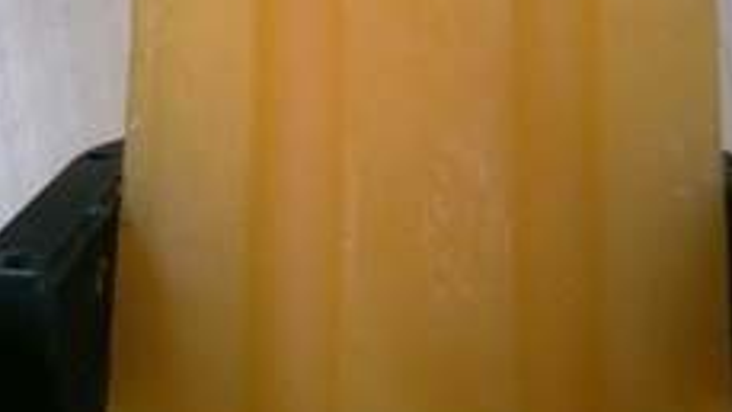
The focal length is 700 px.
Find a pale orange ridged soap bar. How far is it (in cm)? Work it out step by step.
Position in the image: (413, 62)
Edges: (123, 169), (724, 169)
Size in the image = 724 - 123 = 601 px
Real size ~ 6.6 cm
Depth = focal length * real size / size in the image = 700 * 6.6 / 601 = 7.7 cm
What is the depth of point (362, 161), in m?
0.07
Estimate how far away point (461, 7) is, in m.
0.07
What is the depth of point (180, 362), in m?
0.07
